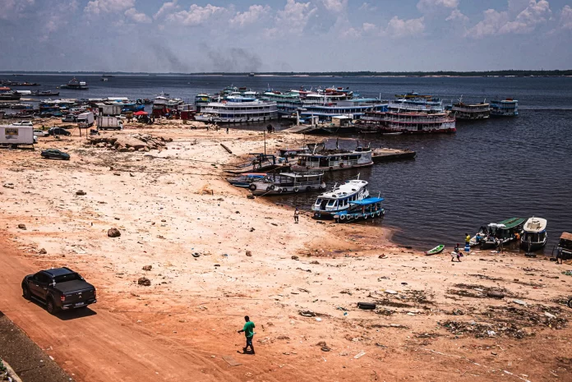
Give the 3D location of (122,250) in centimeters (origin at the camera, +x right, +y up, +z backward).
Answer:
(-895, -329, -2953)

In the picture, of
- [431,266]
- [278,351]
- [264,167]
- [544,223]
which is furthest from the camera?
[264,167]

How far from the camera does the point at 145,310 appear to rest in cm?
2197

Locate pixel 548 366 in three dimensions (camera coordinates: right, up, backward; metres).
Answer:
(9.64, -6.46, -19.77)

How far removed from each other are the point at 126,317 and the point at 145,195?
24985 millimetres

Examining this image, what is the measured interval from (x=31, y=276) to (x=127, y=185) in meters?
27.5

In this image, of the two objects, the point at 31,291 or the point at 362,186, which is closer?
the point at 31,291

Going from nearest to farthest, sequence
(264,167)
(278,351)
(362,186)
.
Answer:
(278,351), (362,186), (264,167)

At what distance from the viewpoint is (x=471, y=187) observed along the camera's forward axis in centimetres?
6341

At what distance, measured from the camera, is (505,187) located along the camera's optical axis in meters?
63.0

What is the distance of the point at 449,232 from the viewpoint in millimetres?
45469

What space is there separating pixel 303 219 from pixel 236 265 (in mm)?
17326

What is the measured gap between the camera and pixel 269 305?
77.7 ft

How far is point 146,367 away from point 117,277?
896 centimetres

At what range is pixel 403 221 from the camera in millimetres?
49031

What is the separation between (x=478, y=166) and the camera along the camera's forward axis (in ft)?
258

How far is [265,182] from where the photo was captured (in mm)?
57438

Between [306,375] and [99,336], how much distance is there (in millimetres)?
7517

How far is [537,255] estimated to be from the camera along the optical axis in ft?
129

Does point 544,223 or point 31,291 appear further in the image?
point 544,223

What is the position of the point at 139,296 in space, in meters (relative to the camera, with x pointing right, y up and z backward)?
(-6.38, -4.57, -23.39)

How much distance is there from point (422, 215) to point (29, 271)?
36.1 m

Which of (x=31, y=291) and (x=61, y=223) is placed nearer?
(x=31, y=291)
